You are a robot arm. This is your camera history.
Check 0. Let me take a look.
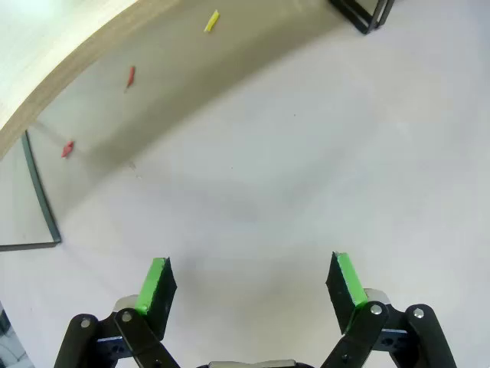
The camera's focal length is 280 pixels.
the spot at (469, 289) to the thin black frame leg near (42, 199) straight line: 47.7 centimetres
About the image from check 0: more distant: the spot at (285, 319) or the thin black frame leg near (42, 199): the thin black frame leg near (42, 199)
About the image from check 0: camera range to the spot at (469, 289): 20.2 centimetres
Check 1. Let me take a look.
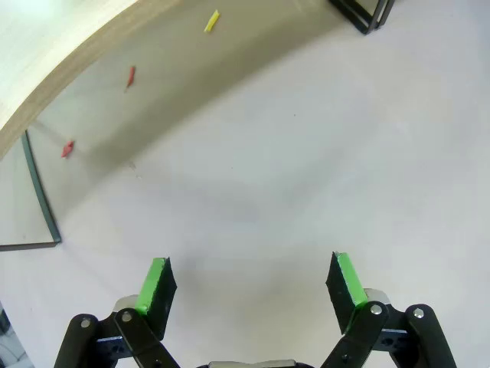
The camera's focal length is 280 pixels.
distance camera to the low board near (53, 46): 9.3 centimetres
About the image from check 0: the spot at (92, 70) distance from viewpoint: 27.1 centimetres
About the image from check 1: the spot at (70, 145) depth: 26.4 centimetres
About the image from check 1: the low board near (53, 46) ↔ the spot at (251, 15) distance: 21.8 centimetres
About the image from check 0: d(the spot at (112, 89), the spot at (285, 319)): 28.7 centimetres
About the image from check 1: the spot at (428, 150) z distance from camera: 22.1 centimetres
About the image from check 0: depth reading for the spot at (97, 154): 25.9 centimetres
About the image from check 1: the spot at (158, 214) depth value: 24.5 centimetres
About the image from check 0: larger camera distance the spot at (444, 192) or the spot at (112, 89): the spot at (112, 89)
